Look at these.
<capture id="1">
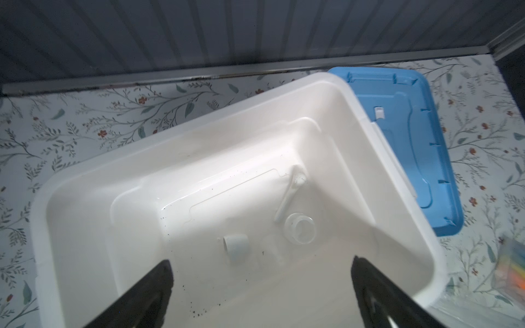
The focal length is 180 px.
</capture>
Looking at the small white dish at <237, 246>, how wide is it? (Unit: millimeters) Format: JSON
{"answer_mm": 41}
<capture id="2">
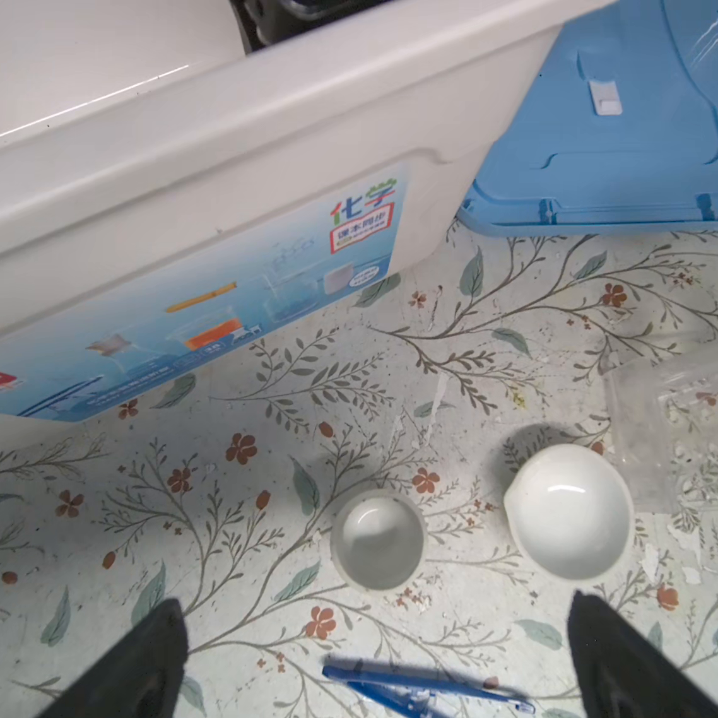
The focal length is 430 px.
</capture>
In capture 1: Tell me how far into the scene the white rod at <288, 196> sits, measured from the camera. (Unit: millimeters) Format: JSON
{"answer_mm": 340}
